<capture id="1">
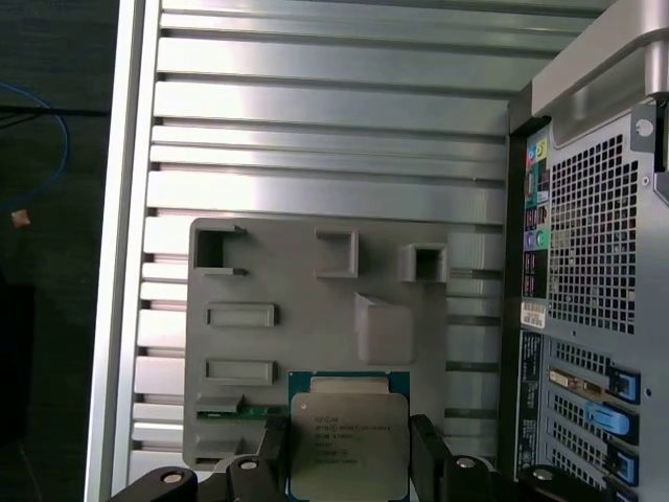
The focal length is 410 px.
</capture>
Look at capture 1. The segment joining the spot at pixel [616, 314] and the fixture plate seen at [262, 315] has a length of 24.3 cm.
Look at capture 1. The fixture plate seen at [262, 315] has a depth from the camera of 33.6 cm.
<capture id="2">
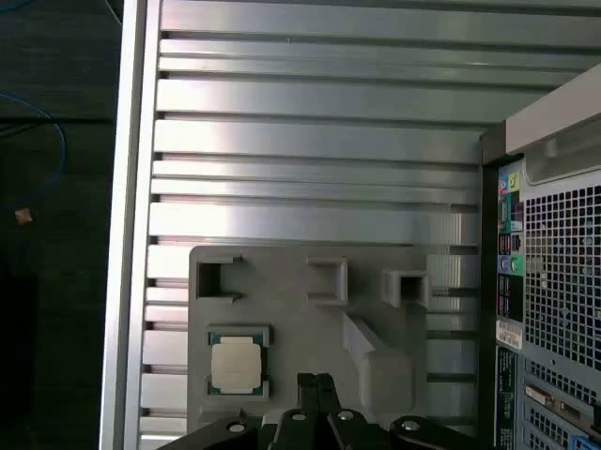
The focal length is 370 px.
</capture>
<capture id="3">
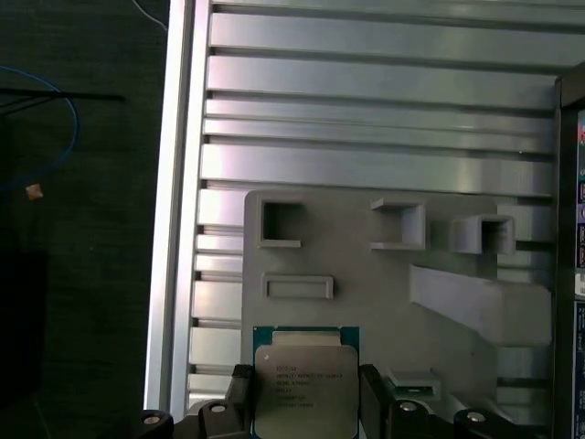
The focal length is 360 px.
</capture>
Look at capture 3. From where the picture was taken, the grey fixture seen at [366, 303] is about 30.5 cm away.
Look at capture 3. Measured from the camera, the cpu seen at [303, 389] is 13.9 cm away.
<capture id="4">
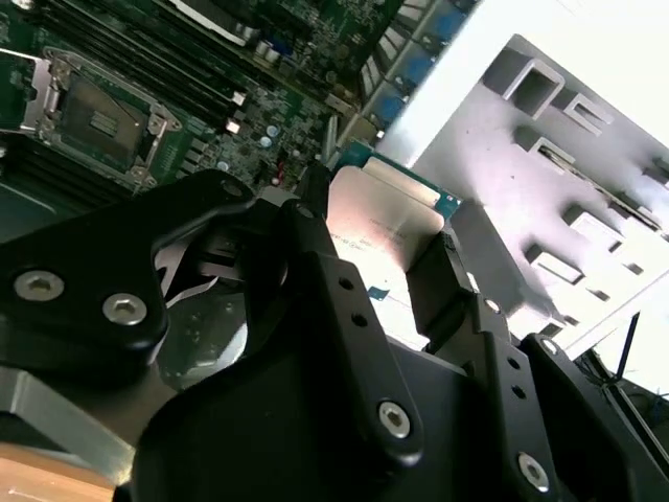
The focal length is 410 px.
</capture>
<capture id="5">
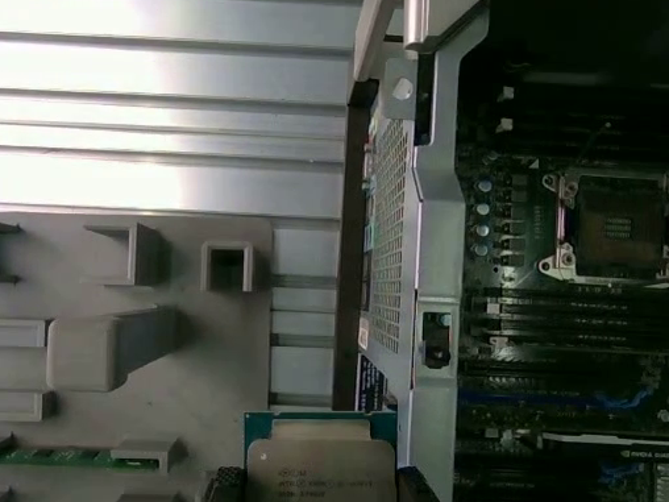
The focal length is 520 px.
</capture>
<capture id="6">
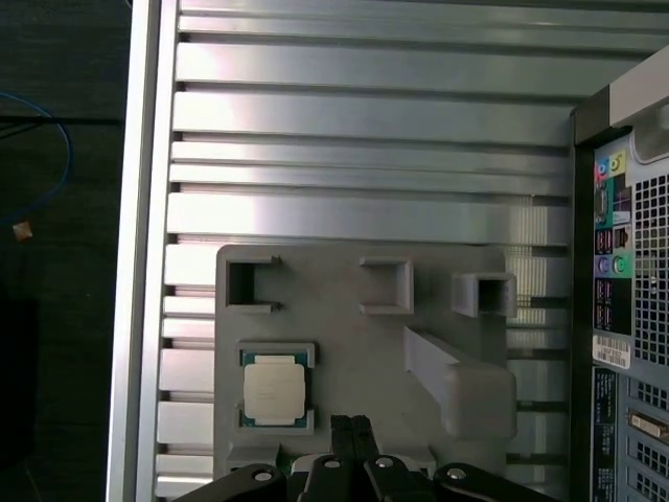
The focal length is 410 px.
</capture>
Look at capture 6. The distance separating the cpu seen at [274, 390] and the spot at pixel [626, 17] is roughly 39.5 cm.
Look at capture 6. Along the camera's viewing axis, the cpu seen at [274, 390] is 29.1 cm out.
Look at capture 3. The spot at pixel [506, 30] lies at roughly 32.1 cm from the camera.
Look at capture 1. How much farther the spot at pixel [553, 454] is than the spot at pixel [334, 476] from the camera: 17.1 cm.
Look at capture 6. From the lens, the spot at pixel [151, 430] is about 31.1 cm away.
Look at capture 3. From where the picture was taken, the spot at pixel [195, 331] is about 31.0 cm away.
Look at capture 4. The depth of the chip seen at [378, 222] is 14.6 cm.
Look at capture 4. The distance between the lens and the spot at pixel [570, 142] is 32.7 cm.
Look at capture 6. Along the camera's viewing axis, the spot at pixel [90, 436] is 115.1 cm out.
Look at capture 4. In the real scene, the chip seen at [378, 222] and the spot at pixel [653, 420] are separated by 220.1 cm, point to point.
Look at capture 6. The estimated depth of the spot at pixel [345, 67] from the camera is 32.2 cm.
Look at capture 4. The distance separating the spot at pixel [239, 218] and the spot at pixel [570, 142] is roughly 31.6 cm.
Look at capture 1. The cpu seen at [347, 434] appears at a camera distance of 14.2 cm.
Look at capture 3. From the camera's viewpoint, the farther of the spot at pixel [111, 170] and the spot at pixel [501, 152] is the spot at pixel [111, 170].
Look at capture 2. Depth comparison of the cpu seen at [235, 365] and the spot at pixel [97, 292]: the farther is the spot at pixel [97, 292].
